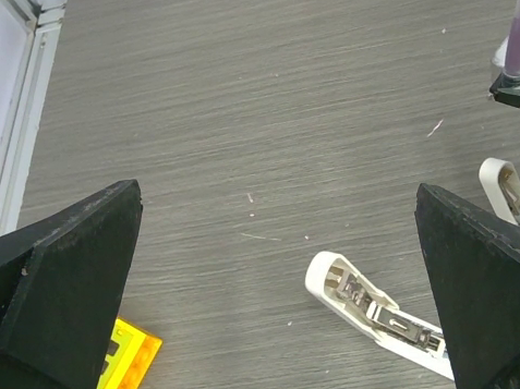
the yellow block left or right of hand = left
the yellow block distance along gripper axis = 0.026 metres
